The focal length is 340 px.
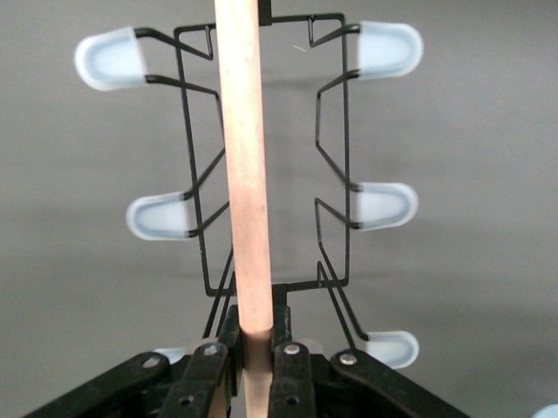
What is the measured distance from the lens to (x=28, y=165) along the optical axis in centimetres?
39.5

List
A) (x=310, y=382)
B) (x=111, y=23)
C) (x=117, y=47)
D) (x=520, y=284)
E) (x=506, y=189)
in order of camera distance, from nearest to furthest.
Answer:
(x=310, y=382)
(x=117, y=47)
(x=111, y=23)
(x=506, y=189)
(x=520, y=284)

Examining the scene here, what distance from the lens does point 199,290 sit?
42.6cm

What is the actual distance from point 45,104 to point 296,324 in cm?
39.7

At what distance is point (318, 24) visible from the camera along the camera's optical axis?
0.363 m

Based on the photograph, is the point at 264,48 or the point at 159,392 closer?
the point at 159,392

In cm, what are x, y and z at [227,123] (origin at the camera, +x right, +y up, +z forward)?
(-1.9, 3.1, 11.7)

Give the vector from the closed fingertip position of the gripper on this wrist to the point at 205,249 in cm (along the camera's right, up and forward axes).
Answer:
(-8.3, 1.7, 25.0)

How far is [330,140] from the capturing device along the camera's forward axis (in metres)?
0.388

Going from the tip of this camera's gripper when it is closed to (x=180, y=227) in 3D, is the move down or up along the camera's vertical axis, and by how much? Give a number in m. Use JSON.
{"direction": "up", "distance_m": 0.055}

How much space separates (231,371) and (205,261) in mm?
304

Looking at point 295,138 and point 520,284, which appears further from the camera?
point 520,284

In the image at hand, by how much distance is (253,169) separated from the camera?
11.9 cm

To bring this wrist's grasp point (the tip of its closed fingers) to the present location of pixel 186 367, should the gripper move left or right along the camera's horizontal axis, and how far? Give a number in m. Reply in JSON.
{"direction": "left", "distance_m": 0.020}

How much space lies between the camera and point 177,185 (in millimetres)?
399

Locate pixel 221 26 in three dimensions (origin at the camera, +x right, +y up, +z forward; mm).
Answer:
(-20, 61, 109)

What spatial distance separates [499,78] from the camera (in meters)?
0.373

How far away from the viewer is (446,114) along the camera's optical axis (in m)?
0.381

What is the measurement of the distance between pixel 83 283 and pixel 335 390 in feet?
1.371

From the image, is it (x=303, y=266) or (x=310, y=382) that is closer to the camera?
(x=310, y=382)

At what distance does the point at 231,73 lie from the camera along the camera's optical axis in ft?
0.367

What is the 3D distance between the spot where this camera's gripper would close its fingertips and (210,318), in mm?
256

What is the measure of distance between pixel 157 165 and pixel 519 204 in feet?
1.420

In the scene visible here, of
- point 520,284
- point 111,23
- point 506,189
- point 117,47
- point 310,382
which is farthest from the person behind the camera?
point 520,284

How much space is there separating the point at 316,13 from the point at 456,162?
230mm

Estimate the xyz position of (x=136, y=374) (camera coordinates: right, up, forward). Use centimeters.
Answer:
(-4.5, -5.0, 10.5)

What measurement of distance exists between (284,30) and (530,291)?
0.436 metres
